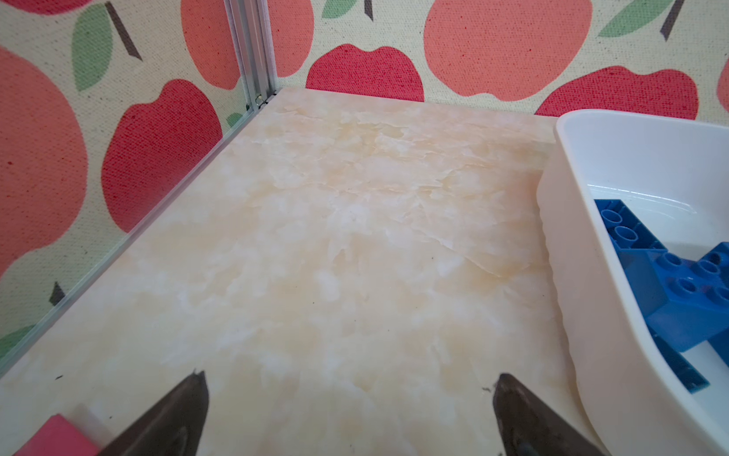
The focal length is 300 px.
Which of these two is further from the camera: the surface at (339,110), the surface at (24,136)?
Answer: The surface at (339,110)
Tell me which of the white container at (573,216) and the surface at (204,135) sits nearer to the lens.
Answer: The white container at (573,216)
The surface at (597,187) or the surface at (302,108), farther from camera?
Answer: The surface at (302,108)
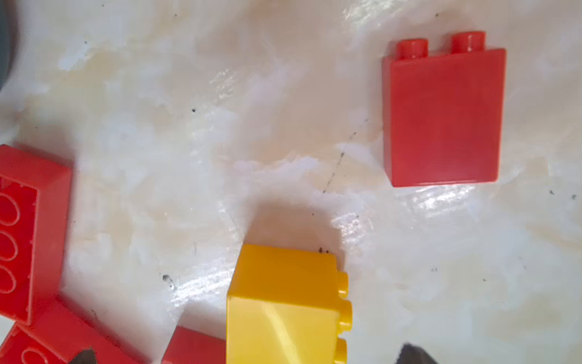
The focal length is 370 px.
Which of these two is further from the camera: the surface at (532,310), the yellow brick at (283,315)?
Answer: The surface at (532,310)
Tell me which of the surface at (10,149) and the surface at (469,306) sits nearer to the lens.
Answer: The surface at (10,149)
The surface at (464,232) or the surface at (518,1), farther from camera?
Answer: The surface at (464,232)
